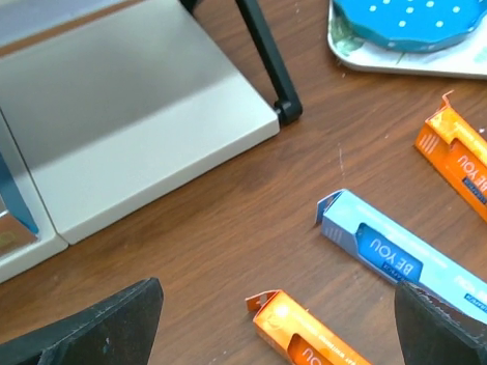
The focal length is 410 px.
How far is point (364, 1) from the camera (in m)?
0.50
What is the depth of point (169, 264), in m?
0.36
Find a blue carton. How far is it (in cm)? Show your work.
Pixel: (352, 224)
Endpoints: (393, 282), (421, 241)
Size in pixels = sqrt((421 - 393)^2 + (282 - 241)^2) = 50 px
Actual size ≈ 4.3 cm
Distance from the camera = focal length * actual size / size in pixels = 410 * 4.3 / 50 = 35.3 cm
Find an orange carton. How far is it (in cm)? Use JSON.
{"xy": [330, 364], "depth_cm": 29.3}
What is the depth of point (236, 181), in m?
0.40
